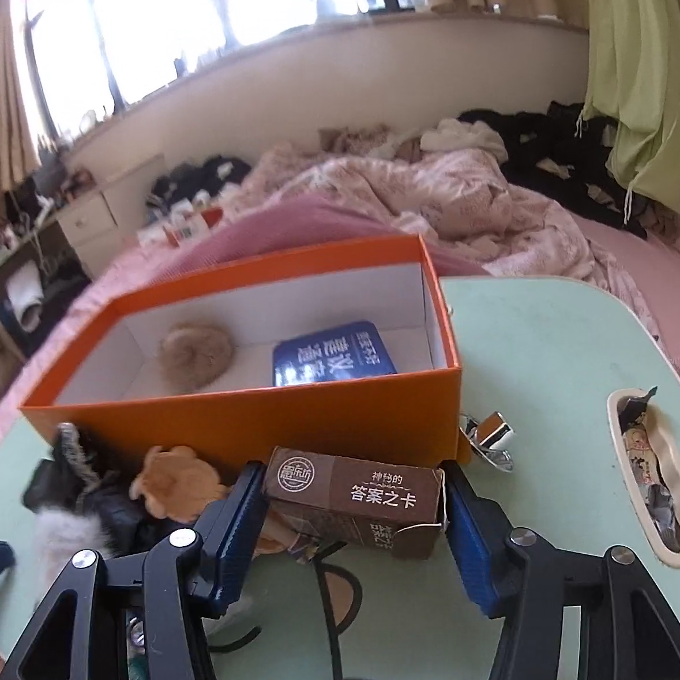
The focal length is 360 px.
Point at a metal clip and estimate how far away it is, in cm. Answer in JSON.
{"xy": [490, 440], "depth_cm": 14.0}
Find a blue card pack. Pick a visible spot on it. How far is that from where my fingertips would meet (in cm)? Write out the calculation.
Where the fingertips would meet: at (354, 474), depth: about 12.9 cm
Blue card pack: at (331, 354), depth: about 19.4 cm
Ahead = object depth - fingertip depth = 19.4 - 12.9 = 6.5 cm
Right of the fingertips: about -1.2 cm
Down from the fingertips: about -4.9 cm
Distance = sqrt(ahead^2 + right^2 + down^2) = sqrt(6.5^2 + (-1.2)^2 + (-4.9)^2) = 8.2 cm
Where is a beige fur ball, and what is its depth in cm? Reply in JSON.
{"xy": [196, 354], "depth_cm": 22.3}
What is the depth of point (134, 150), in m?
1.18
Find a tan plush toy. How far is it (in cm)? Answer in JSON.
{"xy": [179, 481], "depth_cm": 13.3}
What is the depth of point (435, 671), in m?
0.09
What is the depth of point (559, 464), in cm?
14.3
